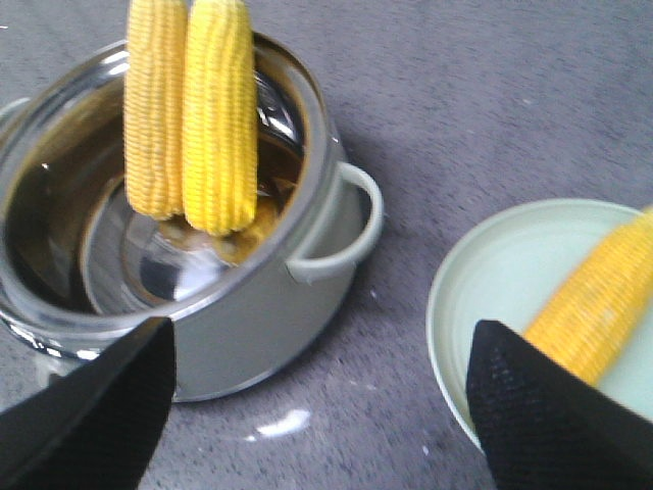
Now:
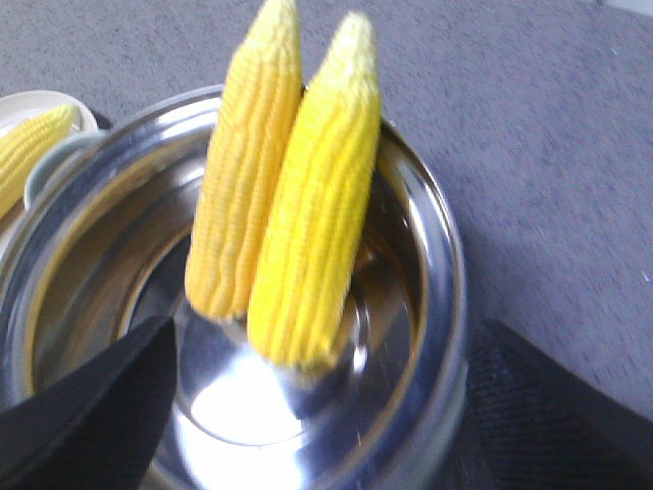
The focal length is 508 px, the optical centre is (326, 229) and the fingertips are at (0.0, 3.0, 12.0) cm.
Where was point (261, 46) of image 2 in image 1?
out of view
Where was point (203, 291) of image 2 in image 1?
[144, 190]
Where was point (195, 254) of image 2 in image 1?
[131, 162]
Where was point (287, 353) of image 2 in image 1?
[219, 218]
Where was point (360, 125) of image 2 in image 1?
[234, 25]
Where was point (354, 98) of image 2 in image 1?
[226, 6]
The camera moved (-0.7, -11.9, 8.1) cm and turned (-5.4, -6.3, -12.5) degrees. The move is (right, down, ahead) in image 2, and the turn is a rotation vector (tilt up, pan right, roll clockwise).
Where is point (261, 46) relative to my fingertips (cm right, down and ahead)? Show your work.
Same point in image 1: out of view, so can't triangulate
Depth: about 25.1 cm
Right of the camera = (x - centre x) * depth / focal length = (261 - 326) * 25.1 / 508 = -3.2 cm
Down from the camera = (y - centre y) * depth / focal length = (46 - 229) * 25.1 / 508 = -9.0 cm
From the fingertips = (right, down, depth) - fingertips = (-3.2, -9.0, 25.1) - (0.0, 3.0, 12.0) = (-3.2, -12.0, 13.1) cm
Between the fingers? no
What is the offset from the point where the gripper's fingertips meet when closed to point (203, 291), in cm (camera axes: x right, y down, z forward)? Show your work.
Same point in image 1: (144, 190)
Lens distortion: small
With the camera's turn undone = (144, 190) rotated by (5.4, 6.3, 12.5) degrees = (220, 112)
Disparity in y = 112 - 291 = -179 px
Pixels from centre = 112 - 229 = -117 px
Depth = (focal length * move down - pixels from centre * move ahead) / disparity = (508 * (-11.9) - (-117) * 8.1) / (-179) = (-6045.2 - (-947.7)) / (-179) = -5097.5 / (-179) = 28.5 cm
Right of the camera = (x - centre x) * depth / focal length = (203 - 326) * 28.5 / 508 = -6.9 cm
Down from the camera = (y - centre y) * depth / focal length = (291 - 229) * 28.5 / 508 = 3.5 cm
From the fingertips = (right, down, depth) - fingertips = (-6.9, 3.5, 28.5) - (0.0, 3.0, 12.0) = (-6.9, 0.5, 16.5) cm
Between the fingers? no
